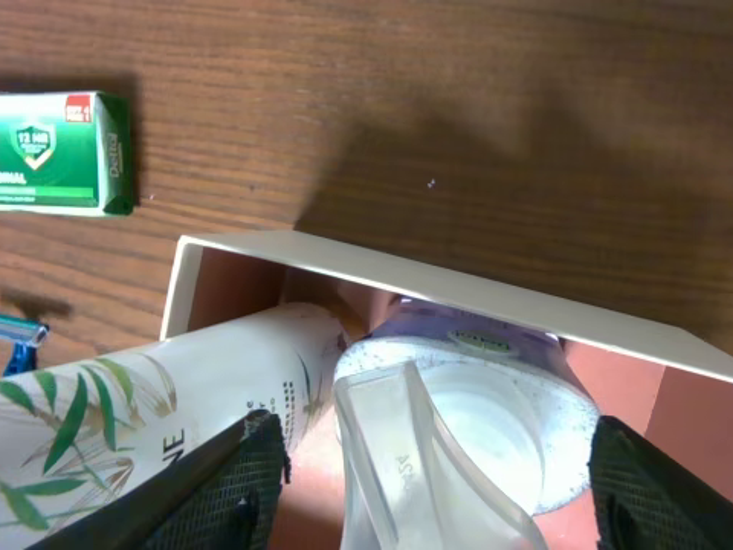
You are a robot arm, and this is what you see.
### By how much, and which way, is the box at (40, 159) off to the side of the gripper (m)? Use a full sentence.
The side offset from the fingertips to the box at (40, 159) works out to 0.178 meters to the left.

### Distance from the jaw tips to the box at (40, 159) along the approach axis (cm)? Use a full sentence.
In the gripper's forward direction, the gap from the tips to the box at (40, 159) measures 15.1 centimeters.

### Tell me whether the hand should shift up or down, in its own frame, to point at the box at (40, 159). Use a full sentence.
In the gripper frame, pointing straight at the box at (40, 159) requires the gripper to move up.

